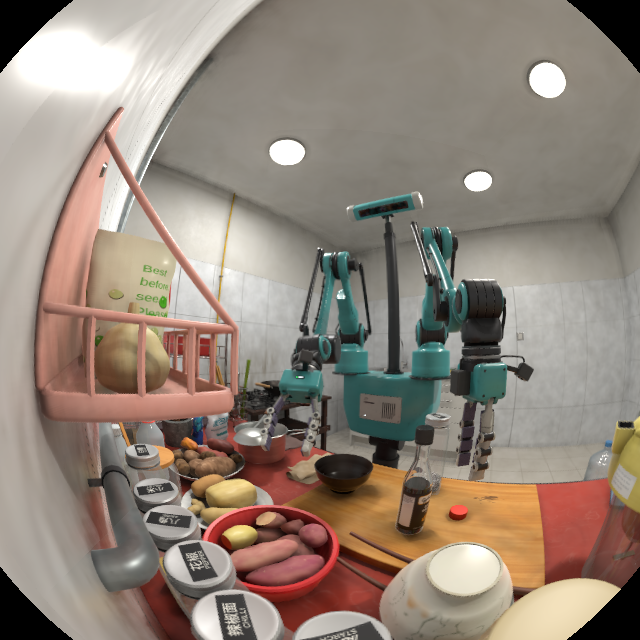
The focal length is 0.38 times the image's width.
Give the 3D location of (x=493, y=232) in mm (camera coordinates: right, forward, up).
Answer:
(2053, 2241, 1035)

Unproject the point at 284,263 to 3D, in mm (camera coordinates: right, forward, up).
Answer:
(-374, 2499, 595)

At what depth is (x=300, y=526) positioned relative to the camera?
0.846ft

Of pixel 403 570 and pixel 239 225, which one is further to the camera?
pixel 239 225

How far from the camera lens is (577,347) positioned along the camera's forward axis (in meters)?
1.52

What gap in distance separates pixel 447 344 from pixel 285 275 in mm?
1978

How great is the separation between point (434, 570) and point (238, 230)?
2360 millimetres

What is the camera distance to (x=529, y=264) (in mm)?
1955

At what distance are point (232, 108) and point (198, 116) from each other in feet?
0.80

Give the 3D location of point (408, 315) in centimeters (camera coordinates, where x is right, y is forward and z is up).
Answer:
(109.7, 288.5, 5.6)

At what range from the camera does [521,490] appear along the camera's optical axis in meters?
0.28

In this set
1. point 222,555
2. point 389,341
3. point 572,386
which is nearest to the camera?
point 222,555

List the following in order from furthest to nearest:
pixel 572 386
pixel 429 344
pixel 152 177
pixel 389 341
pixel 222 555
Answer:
pixel 572 386 → pixel 152 177 → pixel 389 341 → pixel 429 344 → pixel 222 555

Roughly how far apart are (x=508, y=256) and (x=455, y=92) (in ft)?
6.53

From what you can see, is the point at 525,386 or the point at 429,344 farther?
the point at 525,386

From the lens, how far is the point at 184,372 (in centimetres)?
15.7

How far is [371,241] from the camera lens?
3067mm

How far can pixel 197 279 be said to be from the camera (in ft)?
0.32

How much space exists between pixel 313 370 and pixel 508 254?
283.7 centimetres

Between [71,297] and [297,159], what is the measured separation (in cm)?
183.2

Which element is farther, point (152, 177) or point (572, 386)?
point (572, 386)

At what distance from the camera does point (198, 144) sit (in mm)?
1298

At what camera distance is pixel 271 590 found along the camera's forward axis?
5.15 inches
